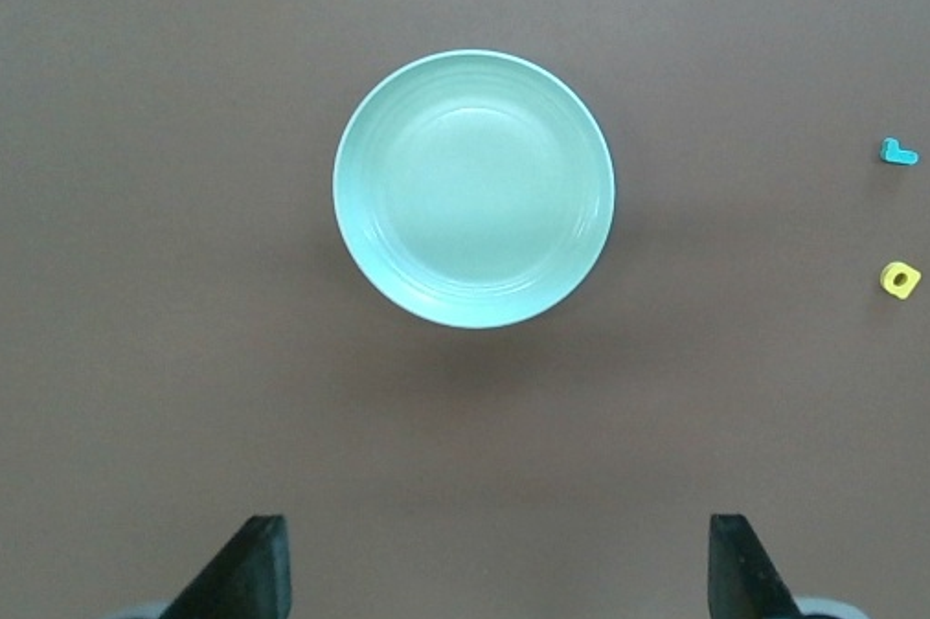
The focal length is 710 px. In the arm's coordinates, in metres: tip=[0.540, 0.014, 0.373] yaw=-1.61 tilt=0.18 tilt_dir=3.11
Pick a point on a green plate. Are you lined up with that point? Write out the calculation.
Green plate: pixel (475, 188)
Where the gripper would land: (530, 208)
Error right in the image ≈ -0.041 m
Error up in the image ≈ 0.015 m
Image right, in the arm's axes = (cos(yaw), sin(yaw)) = (cos(-1.61), sin(-1.61)) = (-0.039, -0.999)
Image up, in the arm's axes = (-sin(yaw), cos(yaw)) = (0.999, -0.039)
Move = error right × image right + error up × image up = -0.041 × (-0.039, -0.999) + 0.015 × (0.999, -0.039) = (0.017, 0.040) m
New position = tip + move = (0.540, 0.014) + (0.017, 0.040) = (0.557, 0.054) m
Length of the move = √(0.017² + 0.040²) = 0.043 m
Lined up (within 0.02 m)? 0.043 ≥ 0.02, so no
